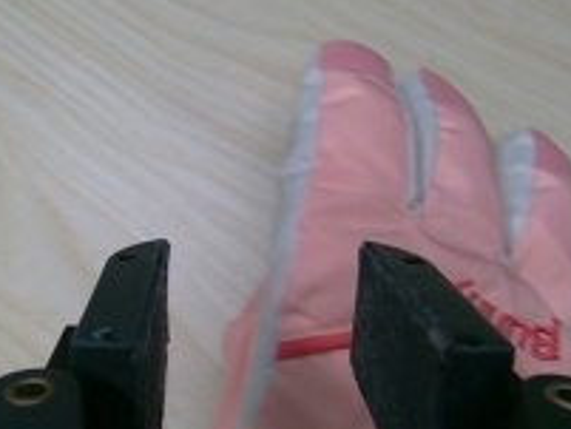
- Checking: how far is the spot at pixel (541,115) from the spot at pixel (183,137)?
A) 0.120 m
B) 0.348 m
C) 0.071 m
D) 0.204 m
- A) 0.120 m
- Estimate the distance from the camera to the spot at pixel (257,24).
A) 0.167 m
B) 0.236 m
C) 0.332 m
- B) 0.236 m
- How far does the spot at pixel (436,424) lie from the point of view of this shot?
A) 0.245 m
B) 0.134 m
C) 0.040 m
D) 0.073 m
- D) 0.073 m
- Could you estimate how far the spot at pixel (186,134) is from the camera?
A) 0.366 m
B) 0.212 m
C) 0.122 m
D) 0.634 m
- B) 0.212 m
- Looking at this photo, what's the depth of the spot at pixel (541,115)?
A) 0.854 m
B) 0.434 m
C) 1.678 m
D) 0.221 m
- D) 0.221 m
- Is the spot at pixel (72,120) farther from the camera than the spot at pixel (504,387)?
A) No
B) Yes
- B) Yes
